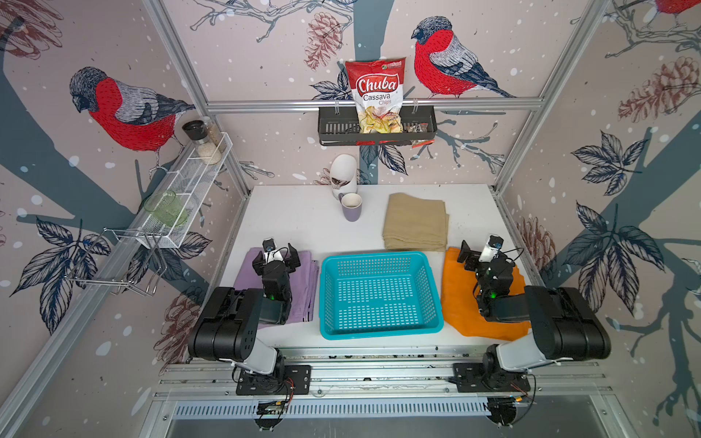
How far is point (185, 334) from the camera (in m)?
0.858
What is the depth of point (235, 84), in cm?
91.1
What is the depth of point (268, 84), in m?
0.923
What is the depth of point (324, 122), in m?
0.961
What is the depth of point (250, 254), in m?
1.000
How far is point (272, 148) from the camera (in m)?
1.124
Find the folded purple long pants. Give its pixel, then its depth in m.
(305, 280), 0.915 m
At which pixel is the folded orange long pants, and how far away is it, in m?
(461, 306), 0.861 m
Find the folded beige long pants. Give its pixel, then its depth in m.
(411, 223), 1.081 m
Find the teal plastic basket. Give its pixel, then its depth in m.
(375, 294), 0.911 m
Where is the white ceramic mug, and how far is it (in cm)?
(343, 171), 115.4 cm
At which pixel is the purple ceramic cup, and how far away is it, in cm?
(351, 202), 111.1 cm
